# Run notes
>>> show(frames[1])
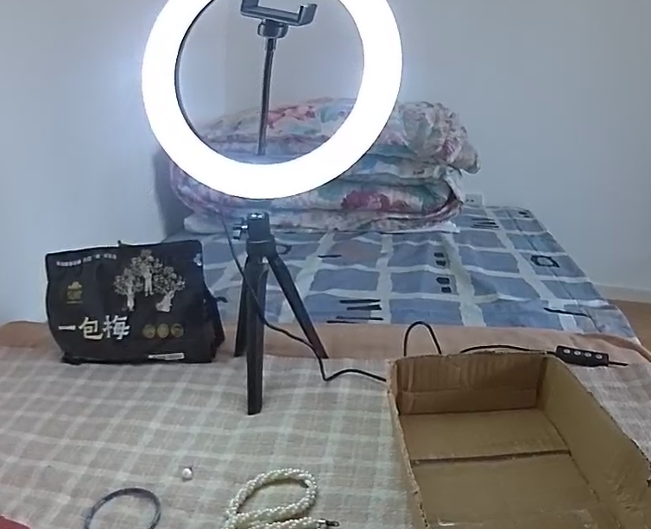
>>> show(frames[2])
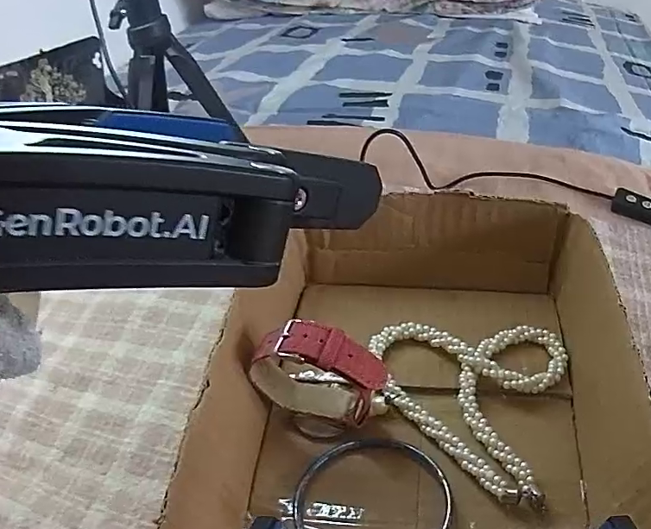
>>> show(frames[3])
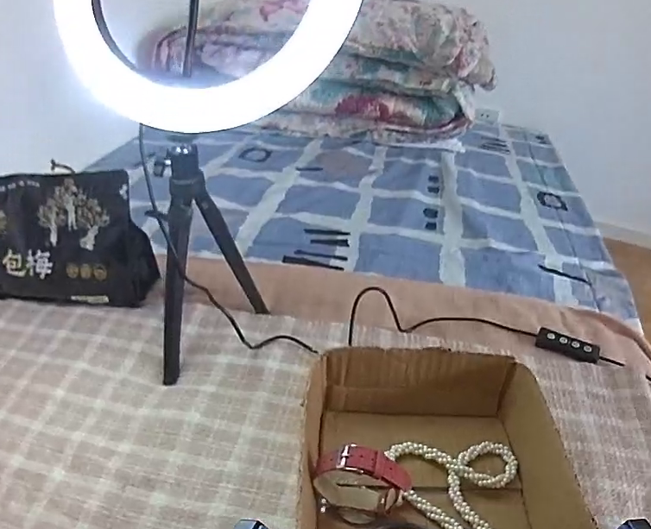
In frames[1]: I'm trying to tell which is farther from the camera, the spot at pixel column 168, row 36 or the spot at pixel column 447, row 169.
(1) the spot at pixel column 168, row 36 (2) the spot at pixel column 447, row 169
2
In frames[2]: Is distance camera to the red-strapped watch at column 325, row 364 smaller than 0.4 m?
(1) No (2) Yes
2
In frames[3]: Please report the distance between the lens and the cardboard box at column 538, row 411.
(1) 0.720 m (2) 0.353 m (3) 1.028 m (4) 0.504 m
2
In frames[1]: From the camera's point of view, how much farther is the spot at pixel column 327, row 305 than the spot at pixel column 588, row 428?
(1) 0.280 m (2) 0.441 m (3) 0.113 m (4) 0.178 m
2
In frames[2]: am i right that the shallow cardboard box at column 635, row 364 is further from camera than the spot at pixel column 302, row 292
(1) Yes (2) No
2
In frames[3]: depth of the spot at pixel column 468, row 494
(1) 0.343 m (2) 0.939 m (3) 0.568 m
1
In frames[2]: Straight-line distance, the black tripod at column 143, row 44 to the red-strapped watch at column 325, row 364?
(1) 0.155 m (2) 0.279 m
2
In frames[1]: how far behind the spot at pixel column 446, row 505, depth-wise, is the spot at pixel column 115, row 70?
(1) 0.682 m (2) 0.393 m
1
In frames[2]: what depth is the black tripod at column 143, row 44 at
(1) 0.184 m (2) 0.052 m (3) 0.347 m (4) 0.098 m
3
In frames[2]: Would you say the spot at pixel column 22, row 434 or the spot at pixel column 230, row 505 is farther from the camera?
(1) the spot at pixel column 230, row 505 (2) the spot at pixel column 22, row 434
2
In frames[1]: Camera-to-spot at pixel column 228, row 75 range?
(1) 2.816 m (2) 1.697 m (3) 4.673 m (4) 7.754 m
2
